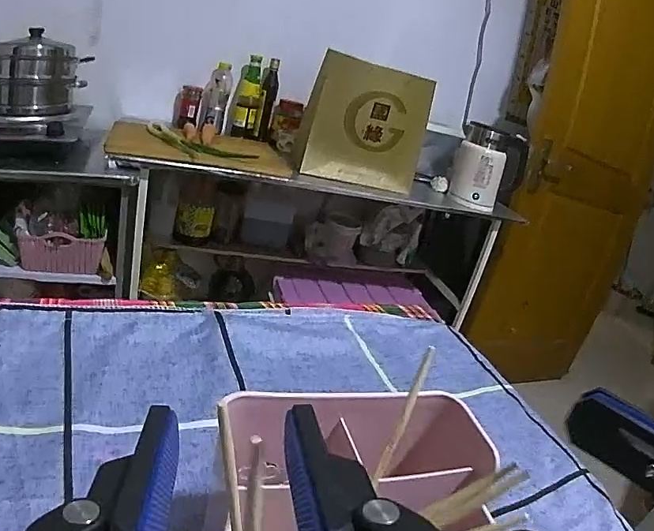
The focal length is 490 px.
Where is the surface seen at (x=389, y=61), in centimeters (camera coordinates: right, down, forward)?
(23.7, -69.4, 155.9)

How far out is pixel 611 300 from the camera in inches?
125.50

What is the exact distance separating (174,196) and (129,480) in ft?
4.558

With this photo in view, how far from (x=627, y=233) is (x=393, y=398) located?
6.631 feet

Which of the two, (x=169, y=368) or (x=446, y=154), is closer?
(x=169, y=368)

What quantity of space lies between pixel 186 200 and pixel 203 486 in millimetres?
1180

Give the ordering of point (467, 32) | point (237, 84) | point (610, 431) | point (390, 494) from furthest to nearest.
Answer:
1. point (467, 32)
2. point (237, 84)
3. point (390, 494)
4. point (610, 431)

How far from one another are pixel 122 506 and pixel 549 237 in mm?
1751

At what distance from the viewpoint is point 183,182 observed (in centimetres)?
138.0

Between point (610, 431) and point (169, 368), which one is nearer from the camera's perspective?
point (610, 431)

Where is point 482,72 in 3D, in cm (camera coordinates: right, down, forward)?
(61.2, -72.6, 167.7)

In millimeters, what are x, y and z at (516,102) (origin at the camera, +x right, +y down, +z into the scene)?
(787, -654, 1782)

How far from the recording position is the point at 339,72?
3.576 feet

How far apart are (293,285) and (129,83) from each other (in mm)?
819

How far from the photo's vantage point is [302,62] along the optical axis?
1.473 meters

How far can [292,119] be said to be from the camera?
147.3cm

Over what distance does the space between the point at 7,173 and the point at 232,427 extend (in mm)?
945

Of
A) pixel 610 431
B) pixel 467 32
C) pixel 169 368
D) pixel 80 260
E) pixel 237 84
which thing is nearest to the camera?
pixel 610 431

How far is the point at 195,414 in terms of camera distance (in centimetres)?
39.7

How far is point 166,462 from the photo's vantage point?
0.315 ft

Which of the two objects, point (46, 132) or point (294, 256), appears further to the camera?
point (294, 256)

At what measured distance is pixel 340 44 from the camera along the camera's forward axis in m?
1.484

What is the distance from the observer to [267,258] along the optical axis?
1518 mm
